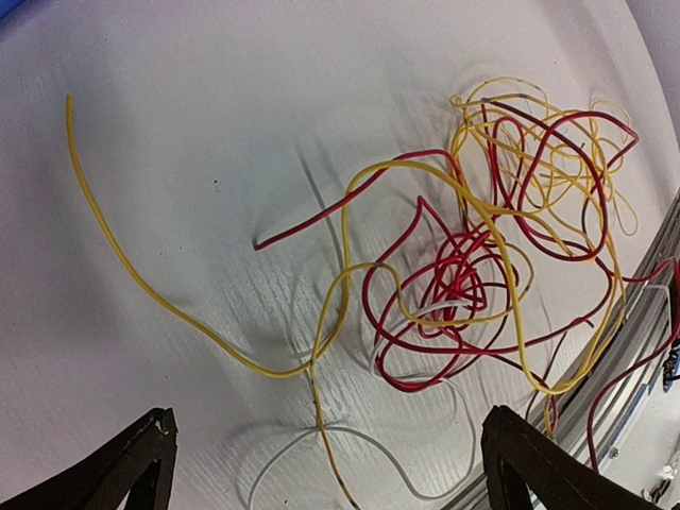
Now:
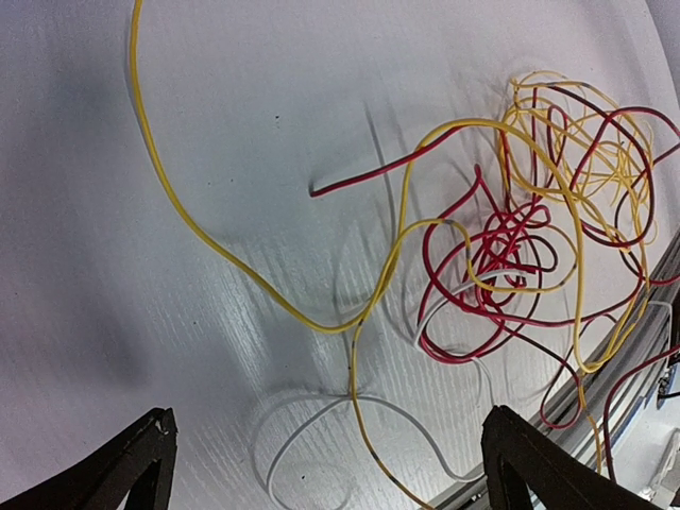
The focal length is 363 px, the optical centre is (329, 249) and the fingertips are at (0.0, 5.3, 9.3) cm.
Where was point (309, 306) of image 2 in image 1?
[266, 353]
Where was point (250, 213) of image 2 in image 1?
[201, 275]
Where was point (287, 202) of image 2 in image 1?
[234, 259]
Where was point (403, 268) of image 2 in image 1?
[356, 304]
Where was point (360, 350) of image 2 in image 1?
[322, 385]
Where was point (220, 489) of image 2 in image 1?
out of view
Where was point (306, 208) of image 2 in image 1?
[253, 262]
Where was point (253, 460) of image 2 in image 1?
[237, 489]
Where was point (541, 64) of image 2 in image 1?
[495, 69]
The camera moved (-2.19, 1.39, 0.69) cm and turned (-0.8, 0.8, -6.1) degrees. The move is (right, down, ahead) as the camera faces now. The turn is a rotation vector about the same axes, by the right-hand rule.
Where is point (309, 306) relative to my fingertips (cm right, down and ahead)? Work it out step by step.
Match in image 1: (266, 353)
Lens distortion: small
Without the rotation = (266, 353) rotated by (0.8, -0.8, 6.1) degrees = (251, 340)
Parallax in x = 251 - 309 = -58 px
Pixels from centre = 251 - 329 = -78 px
Depth = (focal length * move right - pixels from centre * move ahead) / parallax = (363 * (-2.19) - (-78) * 0.69) / (-58) = (-794.97 - (-53.82)) / (-58) = -741.15 / (-58) = 12.8 cm
Right of the camera = (x - centre x) * depth / focal length = (309 - 329) * 12.8 / 363 = -0.7 cm
Down from the camera = (y - centre y) * depth / focal length = (306 - 249) * 12.8 / 363 = 2.0 cm
Offset = (right, down, depth) - fingertips = (-0.7, 2.0, 12.8) - (0.0, 5.3, 9.3) = (-0.7, -3.3, 3.5) cm
Would the fingertips close on that exact spot? no
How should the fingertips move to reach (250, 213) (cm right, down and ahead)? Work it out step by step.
Match in image 1: (201, 275)
Lens distortion: too large to triangulate
Depth by eye: about 11.3 cm
Right of the camera = (x - centre x) * depth / focal length = (250 - 329) * 11.3 / 363 = -2.5 cm
Down from the camera = (y - centre y) * depth / focal length = (213 - 249) * 11.3 / 363 = -1.1 cm
Offset = (right, down, depth) - fingertips = (-2.5, -1.1, 11.3) - (0.0, 5.3, 9.3) = (-2.5, -6.4, 2.0) cm
Would the fingertips close on that exact spot? no
